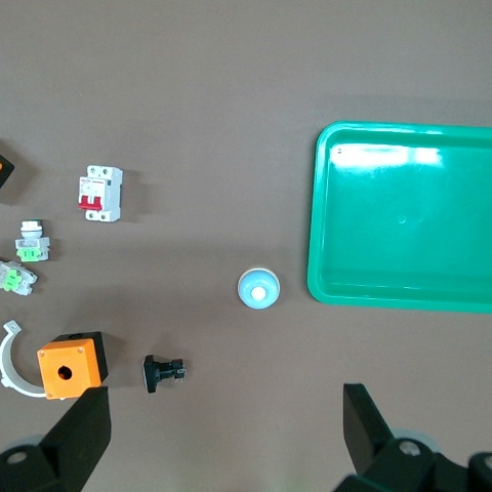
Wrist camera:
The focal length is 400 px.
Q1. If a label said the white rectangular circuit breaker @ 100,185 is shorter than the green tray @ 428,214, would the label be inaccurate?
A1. no

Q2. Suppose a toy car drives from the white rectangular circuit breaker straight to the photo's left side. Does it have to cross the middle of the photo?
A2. no

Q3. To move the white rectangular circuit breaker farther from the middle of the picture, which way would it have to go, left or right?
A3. left

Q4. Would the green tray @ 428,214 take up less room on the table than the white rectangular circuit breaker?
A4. no

